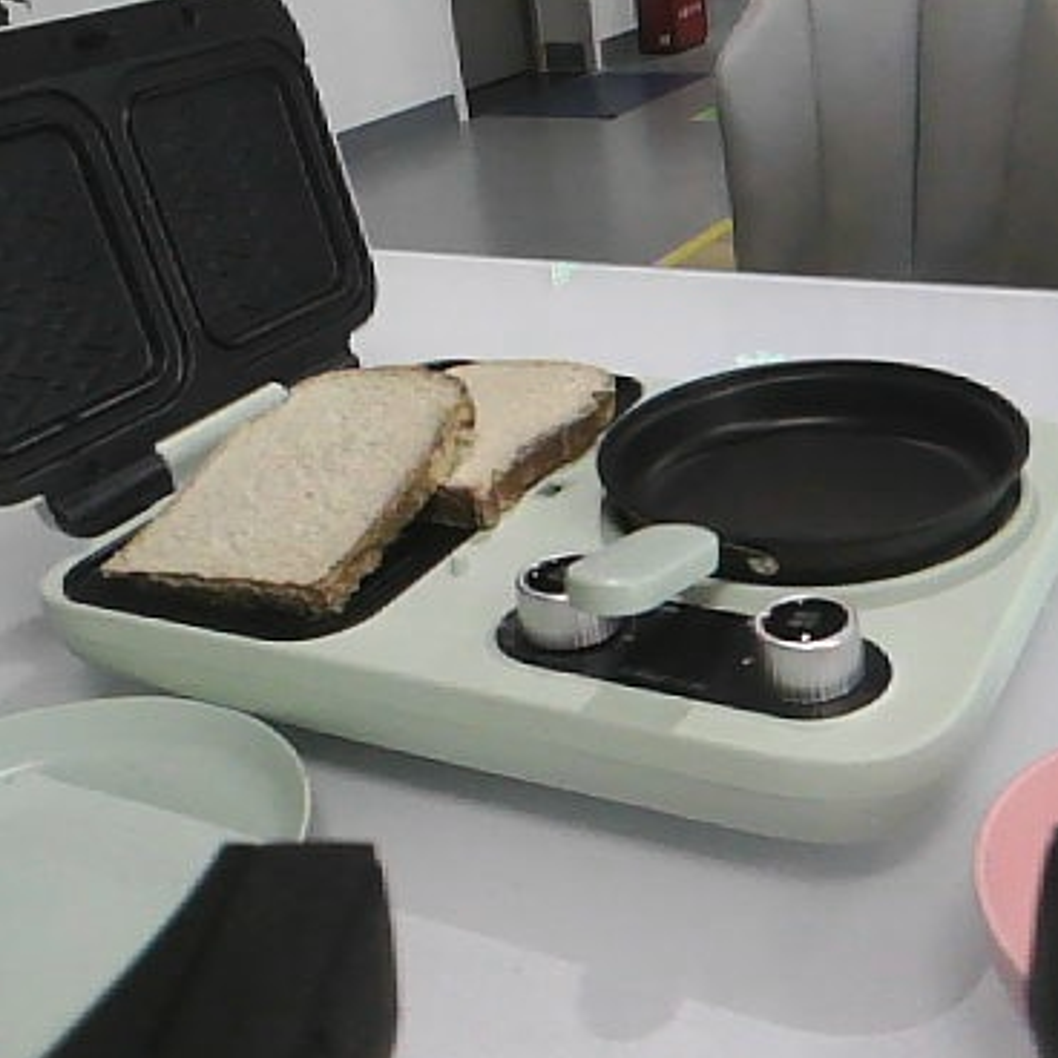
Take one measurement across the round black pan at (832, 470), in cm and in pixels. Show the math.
Real span ≈ 15.7 cm
Opposite edges: (599, 471), (1019, 471)
Span in the image = 1019 - 599 = 420 px
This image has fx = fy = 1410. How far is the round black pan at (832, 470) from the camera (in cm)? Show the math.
Depth = focal length * real span / span in the image = 1410 * 15.7 / 420 = 52.7 cm
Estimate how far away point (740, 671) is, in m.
0.435
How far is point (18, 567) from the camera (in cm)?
67.8
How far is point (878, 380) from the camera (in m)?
0.596
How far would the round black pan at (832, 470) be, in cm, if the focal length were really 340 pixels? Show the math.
Depth = focal length * real span / span in the image = 340 * 15.7 / 420 = 12.7 cm
